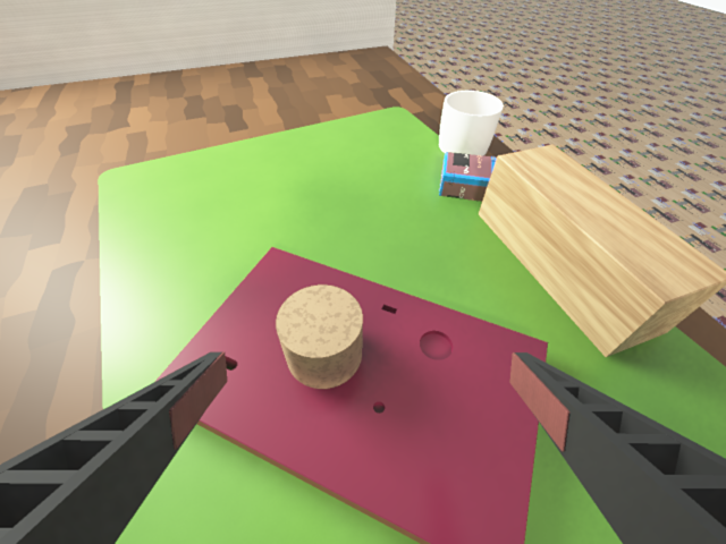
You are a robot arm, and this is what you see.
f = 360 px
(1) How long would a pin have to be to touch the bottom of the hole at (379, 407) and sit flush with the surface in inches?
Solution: 0.2
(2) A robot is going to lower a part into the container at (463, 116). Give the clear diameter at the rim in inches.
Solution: 2.2
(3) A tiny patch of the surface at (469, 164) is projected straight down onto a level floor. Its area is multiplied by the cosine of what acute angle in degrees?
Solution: 0
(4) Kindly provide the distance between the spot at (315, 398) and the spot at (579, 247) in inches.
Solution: 7.6
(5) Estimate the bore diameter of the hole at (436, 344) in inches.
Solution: 0.8
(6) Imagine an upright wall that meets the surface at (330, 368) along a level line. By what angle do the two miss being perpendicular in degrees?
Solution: 90
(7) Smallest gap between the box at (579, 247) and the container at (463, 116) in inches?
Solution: 3.2
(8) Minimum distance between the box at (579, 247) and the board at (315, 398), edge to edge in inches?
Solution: 1.6
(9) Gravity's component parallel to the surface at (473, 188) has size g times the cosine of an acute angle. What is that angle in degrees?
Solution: 0
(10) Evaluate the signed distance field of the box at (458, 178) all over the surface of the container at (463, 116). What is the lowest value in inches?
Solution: 1.1
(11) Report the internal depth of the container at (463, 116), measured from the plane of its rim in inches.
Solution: 1.8
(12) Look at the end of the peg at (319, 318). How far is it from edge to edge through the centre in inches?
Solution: 1.8
